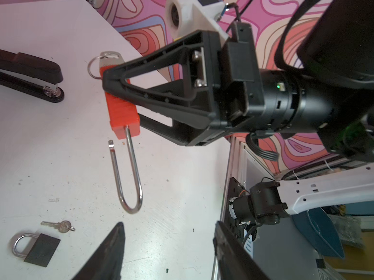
Q: how far do the fingers have to go forward to get to the black stapler at pixel 5,69
1. 33.3 in
2. 14.2 in
3. 9.2 in
4. 21.7 in
A: 3
Q: how far do the fingers have to go forward to get to the key at pixel 59,225
1. 9.3 in
2. 13.7 in
3. 4.3 in
4. 6.3 in
A: 3
Q: what in-plane offset gets the end effector aligned with the black stapler at pixel 5,69 in the wrist cam view
1. 10.7 in to the right / 2.6 in down
2. 10.7 in to the right / 2.6 in up
3. 10.7 in to the left / 2.6 in up
4. 10.7 in to the left / 2.6 in down
A: 3
Q: What lateral correction lines the TCP up with the key at pixel 59,225?
1. 6.6 in to the left
2. 6.6 in to the right
A: 1
